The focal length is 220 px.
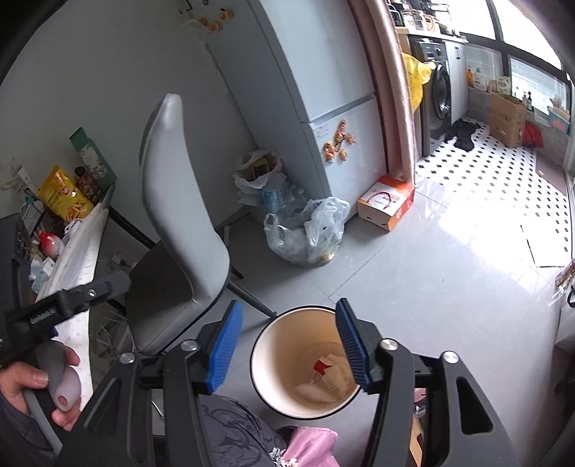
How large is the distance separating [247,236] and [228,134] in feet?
1.96

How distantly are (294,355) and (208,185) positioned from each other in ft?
3.22

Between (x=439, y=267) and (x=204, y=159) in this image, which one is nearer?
(x=439, y=267)

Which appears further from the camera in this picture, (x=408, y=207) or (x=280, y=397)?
(x=408, y=207)

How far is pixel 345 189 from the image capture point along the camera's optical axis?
37.88 inches

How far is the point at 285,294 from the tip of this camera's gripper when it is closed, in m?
0.86

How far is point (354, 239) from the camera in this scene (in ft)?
3.38

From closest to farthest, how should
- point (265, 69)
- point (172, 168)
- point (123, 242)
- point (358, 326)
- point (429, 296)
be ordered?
point (358, 326) → point (172, 168) → point (265, 69) → point (429, 296) → point (123, 242)

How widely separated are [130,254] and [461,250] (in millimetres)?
1770

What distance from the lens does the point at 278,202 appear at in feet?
3.19

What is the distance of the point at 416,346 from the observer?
63.2cm

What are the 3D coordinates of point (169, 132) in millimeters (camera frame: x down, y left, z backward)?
(-223, 231, -345)

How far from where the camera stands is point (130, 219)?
95.9 cm

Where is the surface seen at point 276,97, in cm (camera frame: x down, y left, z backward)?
(-56.4, 4.2, -70.3)

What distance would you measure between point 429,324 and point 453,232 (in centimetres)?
48.5

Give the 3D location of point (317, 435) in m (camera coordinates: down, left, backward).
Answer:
(0.450, -0.071, -0.379)

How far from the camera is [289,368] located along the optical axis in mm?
540

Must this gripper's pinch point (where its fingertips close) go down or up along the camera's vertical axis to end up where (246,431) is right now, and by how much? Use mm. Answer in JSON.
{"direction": "down", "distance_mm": 264}

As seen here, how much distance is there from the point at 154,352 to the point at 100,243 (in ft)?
1.16

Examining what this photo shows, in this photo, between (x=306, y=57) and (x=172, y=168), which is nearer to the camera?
(x=172, y=168)

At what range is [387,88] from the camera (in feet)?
2.34

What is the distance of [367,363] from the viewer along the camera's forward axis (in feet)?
0.23

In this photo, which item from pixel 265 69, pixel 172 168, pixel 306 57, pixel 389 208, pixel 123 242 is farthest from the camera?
pixel 123 242

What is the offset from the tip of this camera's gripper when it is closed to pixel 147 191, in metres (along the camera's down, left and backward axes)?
(-0.139, 0.263, -0.216)

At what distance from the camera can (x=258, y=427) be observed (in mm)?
294

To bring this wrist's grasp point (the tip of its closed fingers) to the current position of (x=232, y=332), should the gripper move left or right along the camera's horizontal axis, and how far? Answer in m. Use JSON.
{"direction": "left", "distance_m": 0.028}

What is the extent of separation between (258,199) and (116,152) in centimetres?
77.1
